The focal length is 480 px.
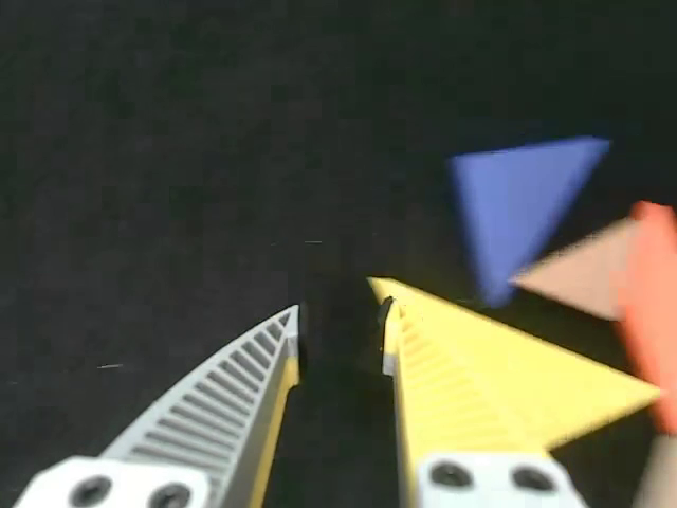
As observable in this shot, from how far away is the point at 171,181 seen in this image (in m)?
0.151

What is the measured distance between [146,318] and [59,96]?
0.073 meters

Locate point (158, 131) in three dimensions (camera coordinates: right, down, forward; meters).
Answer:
(-0.053, -0.036, 0.151)

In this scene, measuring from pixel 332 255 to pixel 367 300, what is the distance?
0.059ft

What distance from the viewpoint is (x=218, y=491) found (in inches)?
2.88

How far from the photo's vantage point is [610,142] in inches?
6.26

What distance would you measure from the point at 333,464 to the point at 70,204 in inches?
4.54

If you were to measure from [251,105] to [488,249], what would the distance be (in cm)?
8.8

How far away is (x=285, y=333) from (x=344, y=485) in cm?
6.6

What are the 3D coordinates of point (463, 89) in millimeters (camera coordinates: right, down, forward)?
(44, -52, 157)

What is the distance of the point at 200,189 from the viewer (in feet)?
0.497

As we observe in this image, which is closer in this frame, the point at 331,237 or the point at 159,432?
the point at 159,432

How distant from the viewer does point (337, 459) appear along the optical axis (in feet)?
0.501

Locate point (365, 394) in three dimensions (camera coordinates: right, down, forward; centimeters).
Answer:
(1.2, 4.6, 15.3)

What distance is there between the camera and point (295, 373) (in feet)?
0.390

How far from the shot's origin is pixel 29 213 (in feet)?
0.487

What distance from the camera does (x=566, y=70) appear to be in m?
0.159

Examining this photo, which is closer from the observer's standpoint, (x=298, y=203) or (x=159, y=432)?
(x=159, y=432)

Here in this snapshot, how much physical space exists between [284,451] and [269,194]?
0.266ft

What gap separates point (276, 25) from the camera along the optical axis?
0.504ft
